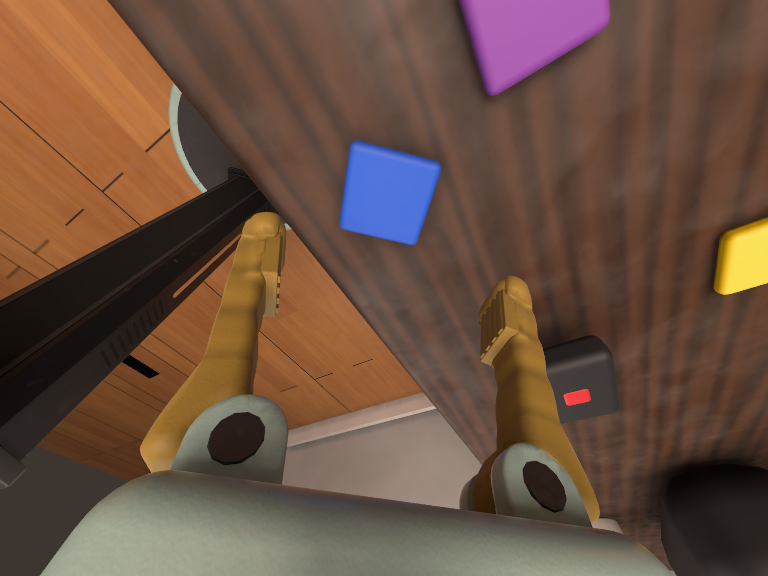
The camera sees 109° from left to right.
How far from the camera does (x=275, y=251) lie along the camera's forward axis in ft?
0.337

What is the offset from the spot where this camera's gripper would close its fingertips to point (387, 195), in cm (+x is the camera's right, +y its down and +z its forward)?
(-0.1, -5.3, 4.7)

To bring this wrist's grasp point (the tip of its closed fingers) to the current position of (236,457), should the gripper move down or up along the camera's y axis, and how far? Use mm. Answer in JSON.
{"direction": "down", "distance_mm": 39}

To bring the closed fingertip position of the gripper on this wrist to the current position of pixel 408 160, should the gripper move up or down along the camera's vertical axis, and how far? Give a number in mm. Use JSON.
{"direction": "up", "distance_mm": 70}

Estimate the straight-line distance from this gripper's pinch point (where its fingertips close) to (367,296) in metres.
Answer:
0.115

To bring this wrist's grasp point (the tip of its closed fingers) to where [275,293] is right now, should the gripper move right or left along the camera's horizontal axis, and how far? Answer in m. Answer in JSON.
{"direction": "left", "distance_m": 0.043}

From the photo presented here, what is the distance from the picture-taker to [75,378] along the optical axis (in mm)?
274

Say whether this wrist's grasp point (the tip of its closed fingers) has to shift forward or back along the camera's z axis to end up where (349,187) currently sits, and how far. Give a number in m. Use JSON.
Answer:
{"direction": "forward", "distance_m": 0.045}

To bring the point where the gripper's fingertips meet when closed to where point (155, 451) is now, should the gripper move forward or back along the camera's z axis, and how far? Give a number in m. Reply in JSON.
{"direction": "back", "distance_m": 0.086}

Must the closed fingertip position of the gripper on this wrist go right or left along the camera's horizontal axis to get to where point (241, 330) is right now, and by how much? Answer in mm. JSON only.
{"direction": "left", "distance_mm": 41}

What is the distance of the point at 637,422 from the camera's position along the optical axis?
35.0 centimetres

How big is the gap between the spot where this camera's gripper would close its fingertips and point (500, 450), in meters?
0.087

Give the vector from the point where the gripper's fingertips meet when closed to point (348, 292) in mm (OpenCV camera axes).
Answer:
(-36, 13, 112)

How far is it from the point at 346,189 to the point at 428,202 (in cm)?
5.6

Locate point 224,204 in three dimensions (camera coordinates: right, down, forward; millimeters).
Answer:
(-328, -172, 562)

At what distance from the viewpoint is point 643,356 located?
27.9cm

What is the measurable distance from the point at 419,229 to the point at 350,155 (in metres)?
0.067

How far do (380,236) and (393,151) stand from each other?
0.186ft

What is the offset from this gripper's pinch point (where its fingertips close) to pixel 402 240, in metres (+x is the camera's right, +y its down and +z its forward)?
(0.010, -0.026, 0.066)

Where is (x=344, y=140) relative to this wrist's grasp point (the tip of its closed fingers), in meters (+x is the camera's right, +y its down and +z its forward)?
(-0.029, -0.085, 0.039)
